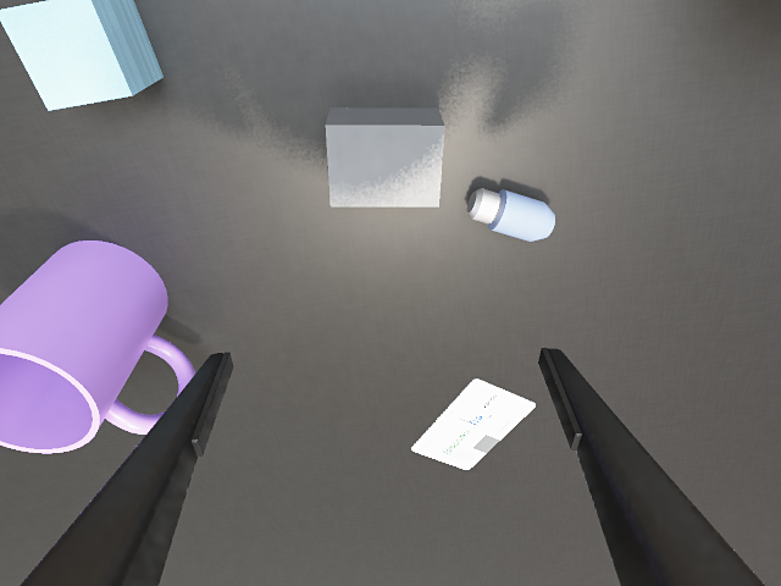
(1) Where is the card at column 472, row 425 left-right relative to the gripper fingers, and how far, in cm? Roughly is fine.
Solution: Right: 6cm.
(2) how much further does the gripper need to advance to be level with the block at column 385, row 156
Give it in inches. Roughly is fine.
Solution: 4in.
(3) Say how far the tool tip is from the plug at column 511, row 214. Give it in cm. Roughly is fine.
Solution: 12cm.
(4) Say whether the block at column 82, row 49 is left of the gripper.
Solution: Yep.
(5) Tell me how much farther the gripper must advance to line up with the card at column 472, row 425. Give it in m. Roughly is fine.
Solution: 0.13m.
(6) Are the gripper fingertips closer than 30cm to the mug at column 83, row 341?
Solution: Yep.
